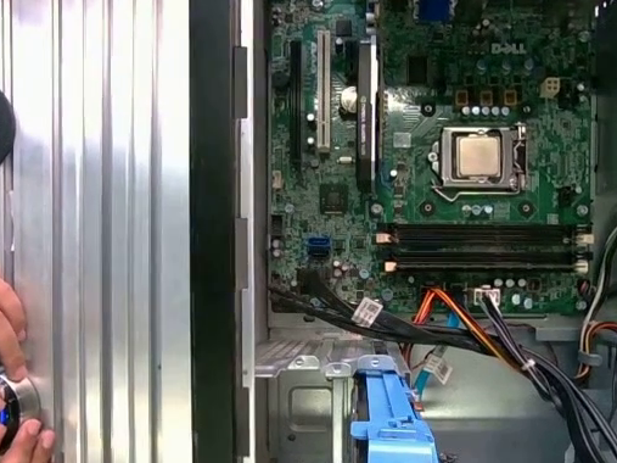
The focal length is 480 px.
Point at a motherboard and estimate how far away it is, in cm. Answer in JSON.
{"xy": [432, 121], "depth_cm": 36.2}
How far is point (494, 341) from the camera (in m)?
0.314
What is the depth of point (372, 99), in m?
0.293
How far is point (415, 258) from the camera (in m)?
0.355
